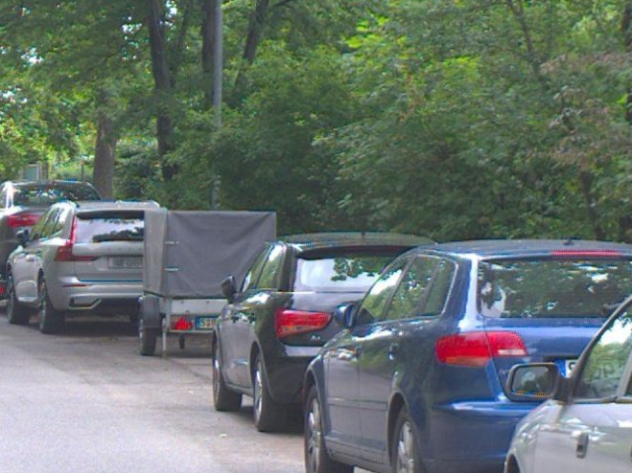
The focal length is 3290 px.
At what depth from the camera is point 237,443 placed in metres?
22.6

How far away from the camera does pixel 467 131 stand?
102ft

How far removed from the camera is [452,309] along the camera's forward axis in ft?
52.0

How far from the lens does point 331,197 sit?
40.6m

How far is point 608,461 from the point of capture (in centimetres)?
1145

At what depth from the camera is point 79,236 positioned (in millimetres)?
40141

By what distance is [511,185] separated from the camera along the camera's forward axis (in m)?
31.7

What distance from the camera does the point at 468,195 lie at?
31344 mm

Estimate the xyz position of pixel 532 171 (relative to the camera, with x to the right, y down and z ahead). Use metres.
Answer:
(1.81, -0.54, 27.71)

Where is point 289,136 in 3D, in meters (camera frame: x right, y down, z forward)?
(-0.33, -1.22, 40.67)

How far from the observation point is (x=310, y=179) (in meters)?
40.5
